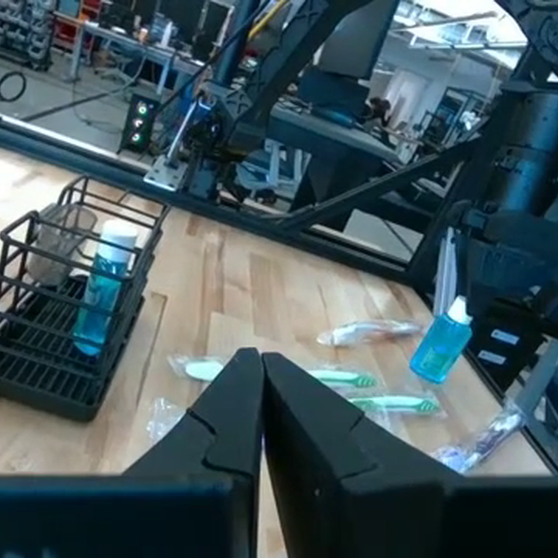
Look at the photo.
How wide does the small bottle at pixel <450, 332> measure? 3.8 centimetres
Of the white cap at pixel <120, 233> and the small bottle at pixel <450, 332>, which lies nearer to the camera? the white cap
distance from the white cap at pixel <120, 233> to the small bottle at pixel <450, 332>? 34.8 centimetres
